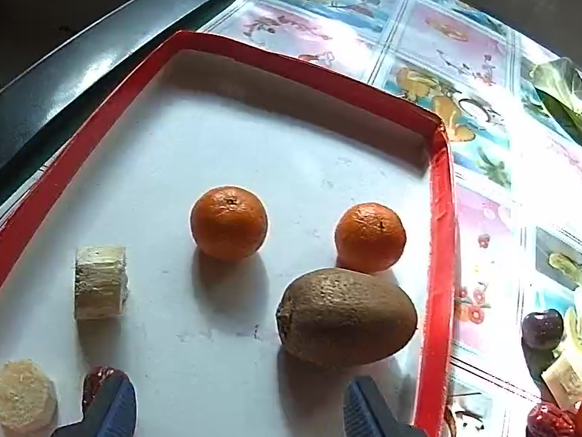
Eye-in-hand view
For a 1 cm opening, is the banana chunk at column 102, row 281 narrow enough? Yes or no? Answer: no
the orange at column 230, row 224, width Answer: 3.5 cm
